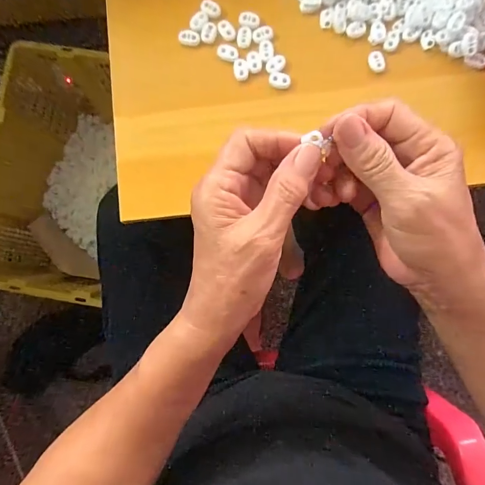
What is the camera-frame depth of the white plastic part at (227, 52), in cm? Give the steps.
Opposite edges: (216, 53), (238, 53)
Actual span across the line of sight: about 2.4 cm
Apparent span = 238 - 216 = 22 px
Focal length: about 350 px
Distance from the camera = focal length * actual span / apparent span = 350 * 2.4 / 22 = 38.2 cm
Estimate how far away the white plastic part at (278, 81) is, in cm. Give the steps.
Opposite edges: (268, 80), (290, 80)
Actual span across the line of sight: about 2.4 cm
Apparent span = 290 - 268 = 22 px
Distance from the camera = focal length * actual span / apparent span = 350 * 2.4 / 22 = 38.2 cm
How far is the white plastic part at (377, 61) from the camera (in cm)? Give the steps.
Opposite edges: (376, 50), (376, 73)
Actual span across the line of sight: about 2.4 cm
Apparent span = 73 - 50 = 23 px
Distance from the camera = focal length * actual span / apparent span = 350 * 2.4 / 23 = 36.5 cm
